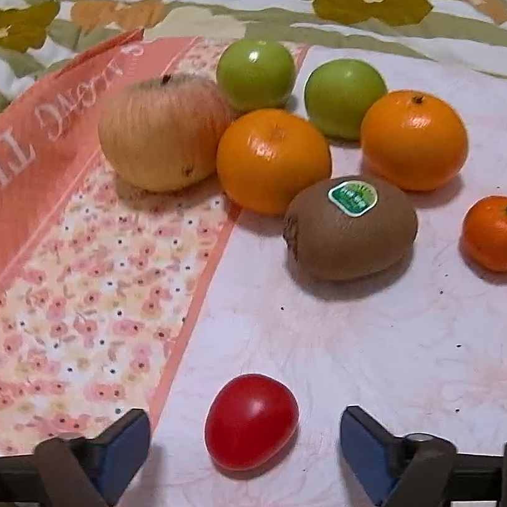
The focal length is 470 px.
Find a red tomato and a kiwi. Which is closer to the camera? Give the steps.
Red tomato: at (252, 418), depth ≈ 15.5 cm
Kiwi: at (352, 229), depth ≈ 18.6 cm
Compare the depths: 15.5 < 18.6
Closer to the camera: red tomato
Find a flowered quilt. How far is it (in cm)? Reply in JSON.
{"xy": [30, 18], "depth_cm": 83.3}
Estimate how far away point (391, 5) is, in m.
0.769
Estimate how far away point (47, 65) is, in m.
0.824
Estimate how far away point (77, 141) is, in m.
0.299
